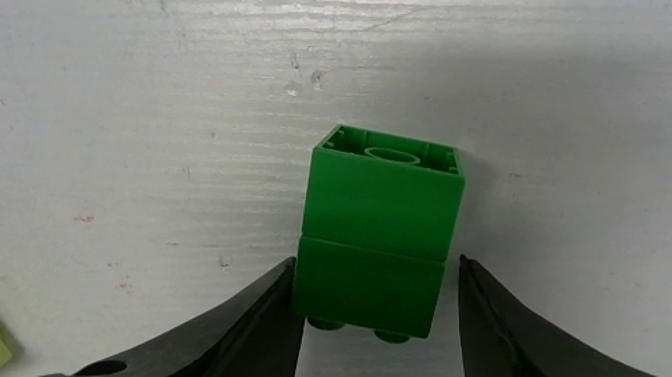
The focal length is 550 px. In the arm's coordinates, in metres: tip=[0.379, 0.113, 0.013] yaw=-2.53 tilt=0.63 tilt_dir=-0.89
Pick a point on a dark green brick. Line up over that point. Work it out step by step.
Dark green brick: at (383, 206)
Where the gripper would land: (380, 273)
Gap right in the picture ≈ 0.003 m
Gap up in the picture ≈ 0.026 m
Picture right, in the arm's axes = (cos(yaw), sin(yaw)) = (cos(-2.53), sin(-2.53)) = (-0.819, -0.574)
Picture up, in the arm's axes = (-sin(yaw), cos(yaw)) = (0.574, -0.819)
Move = gap right * picture right + gap up * picture up = 0.003 * (-0.819, -0.574) + 0.026 * (0.574, -0.819) = (0.012, -0.023) m
Goal = tip + move = (0.379, 0.113) + (0.012, -0.023) = (0.391, 0.090) m
Length of the move = sqrt(0.012^2 + (-0.023)^2) = 0.026 m
Lined up before moving (within 0.02 m)? 0.026 >= 0.02, so no
